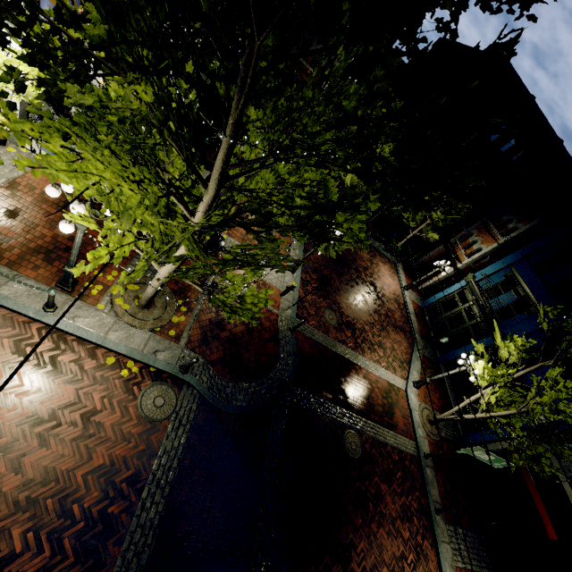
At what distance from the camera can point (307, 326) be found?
13.0 m

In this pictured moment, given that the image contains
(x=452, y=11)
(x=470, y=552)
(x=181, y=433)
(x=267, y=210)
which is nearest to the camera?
(x=452, y=11)

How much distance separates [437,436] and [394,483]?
15.5 ft

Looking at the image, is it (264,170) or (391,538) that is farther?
(391,538)

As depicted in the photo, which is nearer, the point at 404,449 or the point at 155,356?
the point at 155,356

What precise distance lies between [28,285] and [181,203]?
4.48 metres

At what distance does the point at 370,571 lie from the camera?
8.84 metres

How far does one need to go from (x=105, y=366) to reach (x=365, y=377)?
1085cm

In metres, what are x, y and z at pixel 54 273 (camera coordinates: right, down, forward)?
(-6.19, -0.35, 7.66)

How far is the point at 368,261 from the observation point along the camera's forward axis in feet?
69.5

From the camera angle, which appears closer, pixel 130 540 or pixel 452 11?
pixel 452 11

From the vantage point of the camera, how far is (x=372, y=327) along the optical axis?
16.5m

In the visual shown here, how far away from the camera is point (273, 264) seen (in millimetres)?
4672

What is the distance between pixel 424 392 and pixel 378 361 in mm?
3611

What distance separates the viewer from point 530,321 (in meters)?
16.2

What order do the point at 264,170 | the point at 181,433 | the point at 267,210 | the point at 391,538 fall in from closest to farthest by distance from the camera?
the point at 267,210
the point at 264,170
the point at 181,433
the point at 391,538

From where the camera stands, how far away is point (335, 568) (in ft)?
27.0

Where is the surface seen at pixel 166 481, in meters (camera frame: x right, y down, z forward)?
(-2.87, 4.69, 6.88)

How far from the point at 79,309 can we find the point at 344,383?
33.2 feet

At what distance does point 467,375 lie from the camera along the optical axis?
730 inches

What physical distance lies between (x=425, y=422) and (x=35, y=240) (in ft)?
57.6

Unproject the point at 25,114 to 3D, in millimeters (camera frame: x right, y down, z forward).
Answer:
(-7643, -5021, 8391)

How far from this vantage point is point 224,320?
10.2m
